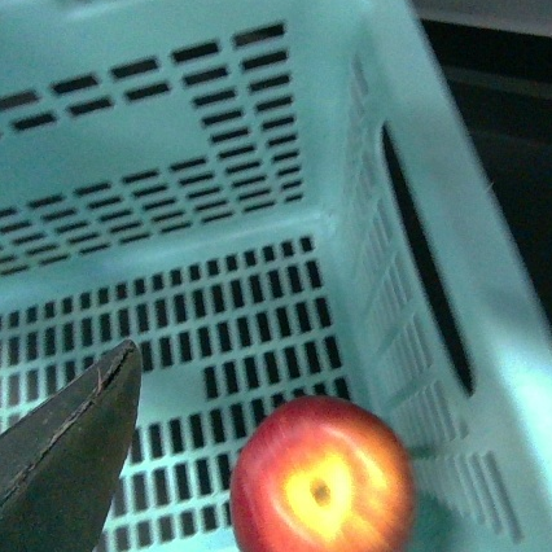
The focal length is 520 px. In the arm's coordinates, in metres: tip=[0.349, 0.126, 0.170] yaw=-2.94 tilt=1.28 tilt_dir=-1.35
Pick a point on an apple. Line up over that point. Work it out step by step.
Apple: at (323, 481)
Where the gripper would land: (356, 541)
Offset right in the picture ≈ -0.012 m
Offset up in the picture ≈ 0.022 m
Picture right, in the arm's axes = (cos(yaw), sin(yaw)) = (cos(-2.94), sin(-2.94)) = (-0.980, -0.200)
Picture up, in the arm's axes = (-sin(yaw), cos(yaw)) = (0.200, -0.980)
Move = offset right × picture right + offset up × picture up = -0.012 × (-0.980, -0.200) + 0.022 × (0.200, -0.980) = (0.016, -0.019) m
Target = tip + move = (0.349, 0.126) + (0.016, -0.019) = (0.365, 0.107) m
Distance to move = √(0.016² + (-0.019)²) = 0.025 m
Lined up already (within 0.02 m)? 0.025 ≥ 0.02, so no
